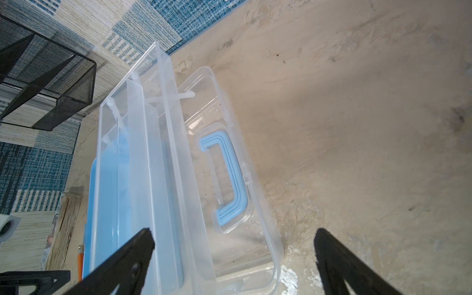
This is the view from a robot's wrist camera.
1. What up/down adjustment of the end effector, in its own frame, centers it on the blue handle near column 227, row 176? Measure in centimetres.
down 6.4 cm
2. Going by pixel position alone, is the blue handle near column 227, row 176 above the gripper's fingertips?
yes
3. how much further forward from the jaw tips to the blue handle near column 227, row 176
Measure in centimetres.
14.2 cm
